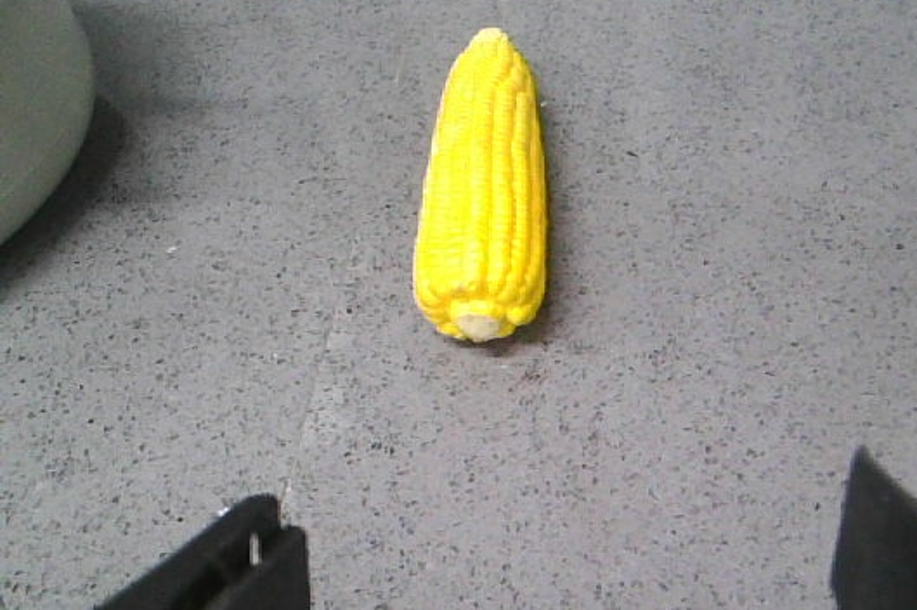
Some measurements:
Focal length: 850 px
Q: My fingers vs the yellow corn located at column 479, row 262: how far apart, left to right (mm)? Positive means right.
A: -30
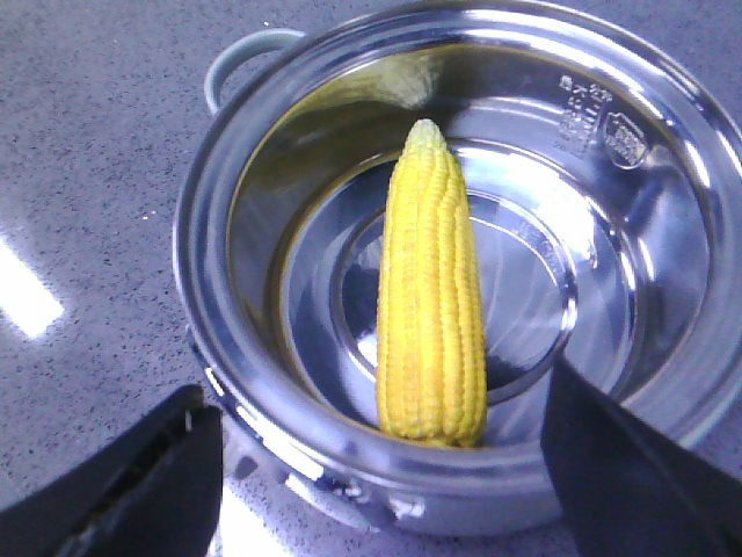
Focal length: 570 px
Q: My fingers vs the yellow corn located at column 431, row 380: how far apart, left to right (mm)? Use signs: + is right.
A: +21
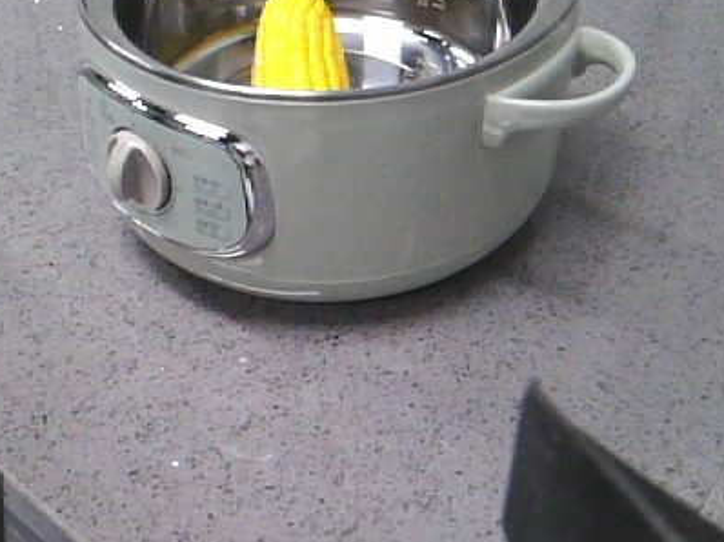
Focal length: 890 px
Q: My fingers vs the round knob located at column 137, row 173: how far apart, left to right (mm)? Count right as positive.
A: -47
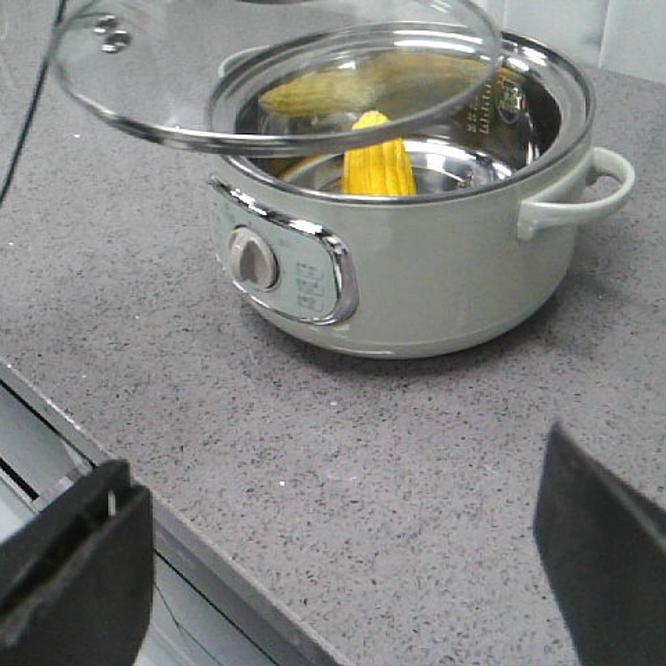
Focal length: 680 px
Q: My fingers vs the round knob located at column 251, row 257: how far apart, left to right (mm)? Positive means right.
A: -49
